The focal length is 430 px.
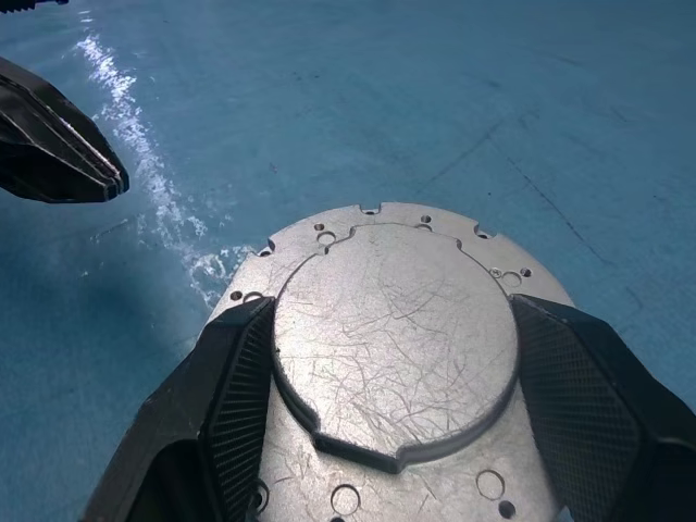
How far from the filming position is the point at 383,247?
11.3 centimetres

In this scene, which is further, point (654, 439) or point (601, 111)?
point (601, 111)

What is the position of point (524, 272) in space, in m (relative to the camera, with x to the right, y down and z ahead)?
(0.049, 0.002, 0.115)

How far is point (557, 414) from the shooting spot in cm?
8.0

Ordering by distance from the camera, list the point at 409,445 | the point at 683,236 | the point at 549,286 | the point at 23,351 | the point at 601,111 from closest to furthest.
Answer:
the point at 409,445, the point at 549,286, the point at 23,351, the point at 683,236, the point at 601,111

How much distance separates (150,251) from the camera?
0.594 ft

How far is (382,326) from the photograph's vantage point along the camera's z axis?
0.097 meters

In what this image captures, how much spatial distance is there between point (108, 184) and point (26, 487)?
92mm

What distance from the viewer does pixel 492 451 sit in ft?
0.276

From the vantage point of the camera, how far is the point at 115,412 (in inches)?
5.41

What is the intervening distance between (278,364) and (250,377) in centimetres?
1.2

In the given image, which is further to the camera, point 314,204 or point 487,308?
point 314,204

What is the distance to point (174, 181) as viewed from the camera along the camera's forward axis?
0.210 m

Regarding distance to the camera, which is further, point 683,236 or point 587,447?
point 683,236

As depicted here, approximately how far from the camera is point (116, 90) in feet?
0.895

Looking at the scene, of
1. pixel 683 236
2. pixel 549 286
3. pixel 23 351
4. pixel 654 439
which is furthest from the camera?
pixel 683 236

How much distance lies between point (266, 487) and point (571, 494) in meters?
0.055

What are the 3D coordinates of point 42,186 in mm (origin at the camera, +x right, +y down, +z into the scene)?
(-84, -22, 118)

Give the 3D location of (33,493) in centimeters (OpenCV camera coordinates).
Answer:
(-9.0, 6.7, 12.3)

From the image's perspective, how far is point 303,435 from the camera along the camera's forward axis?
0.087 m

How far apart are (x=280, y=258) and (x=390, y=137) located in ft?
0.464

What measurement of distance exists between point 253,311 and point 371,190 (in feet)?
0.410

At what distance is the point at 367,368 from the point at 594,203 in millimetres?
168
